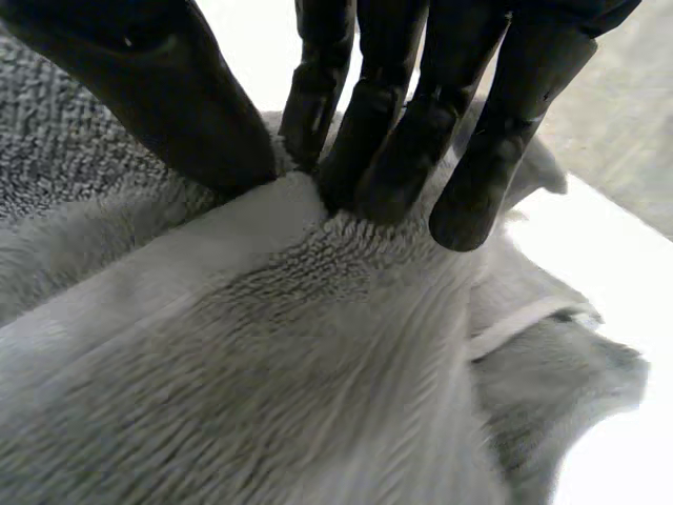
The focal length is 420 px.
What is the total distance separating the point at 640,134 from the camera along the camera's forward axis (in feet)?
1.712

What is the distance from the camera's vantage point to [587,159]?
1.869 ft

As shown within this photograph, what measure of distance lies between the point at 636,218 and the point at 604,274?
0.205 meters

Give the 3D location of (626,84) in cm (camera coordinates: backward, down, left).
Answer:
(-52.6, -21.1, -37.6)

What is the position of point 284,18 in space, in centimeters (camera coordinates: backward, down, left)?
(-61.3, -34.3, 7.2)

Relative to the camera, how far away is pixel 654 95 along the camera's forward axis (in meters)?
0.507

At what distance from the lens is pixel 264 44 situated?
0.519m

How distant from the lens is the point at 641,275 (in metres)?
0.417

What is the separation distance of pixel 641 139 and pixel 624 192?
6.8 cm

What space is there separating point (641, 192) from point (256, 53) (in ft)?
1.706

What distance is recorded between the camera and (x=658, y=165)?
1.688 ft

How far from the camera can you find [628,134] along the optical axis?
53.2 cm

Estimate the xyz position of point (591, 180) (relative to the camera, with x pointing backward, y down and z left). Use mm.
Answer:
(-570, -95, -359)

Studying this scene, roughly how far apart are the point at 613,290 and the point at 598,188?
0.803 ft

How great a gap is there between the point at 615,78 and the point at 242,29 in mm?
487

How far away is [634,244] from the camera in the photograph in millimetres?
467

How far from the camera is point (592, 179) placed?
22.38 inches

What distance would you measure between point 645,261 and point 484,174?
447 mm
